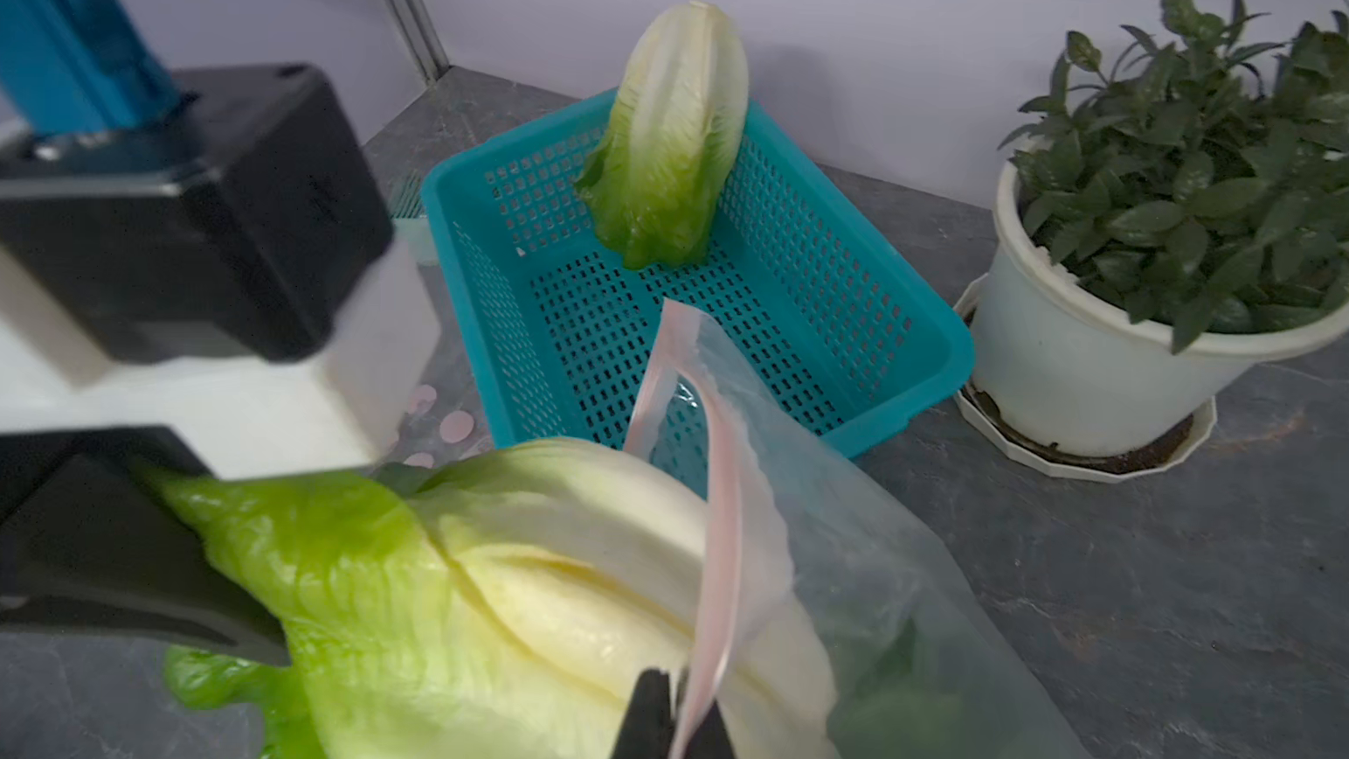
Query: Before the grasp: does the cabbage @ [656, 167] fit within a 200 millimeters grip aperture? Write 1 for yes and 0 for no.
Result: 1
